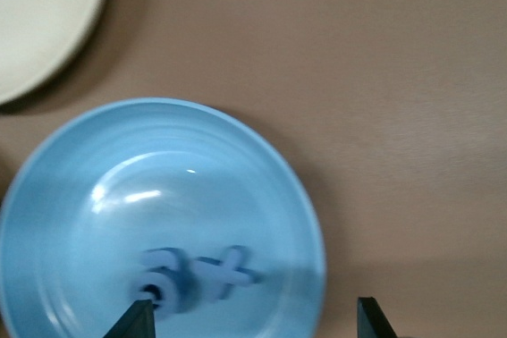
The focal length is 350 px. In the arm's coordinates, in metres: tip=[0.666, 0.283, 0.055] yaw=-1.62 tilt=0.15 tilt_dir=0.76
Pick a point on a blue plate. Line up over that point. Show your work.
Blue plate: at (156, 198)
Spot straight below the gripper: (269, 272)
Error right in the image ≈ -0.072 m
Error up in the image ≈ 0.046 m
Image right, in the arm's axes = (cos(yaw), sin(yaw)) = (cos(-1.62), sin(-1.62)) = (-0.049, -0.999)
Image up, in the arm's axes = (-sin(yaw), cos(yaw)) = (0.999, -0.049)
Move = error right · image right + error up · image up = -0.072 · (-0.049, -0.999) + 0.046 · (0.999, -0.049) = (0.049, 0.070) m
Goal = tip + move = (0.666, 0.283) + (0.049, 0.070) = (0.715, 0.353) m
Length of the move = √(0.049² + 0.070²) = 0.085 m
Lined up before moving (within 0.02 m)? 0.085 ≥ 0.02, so no
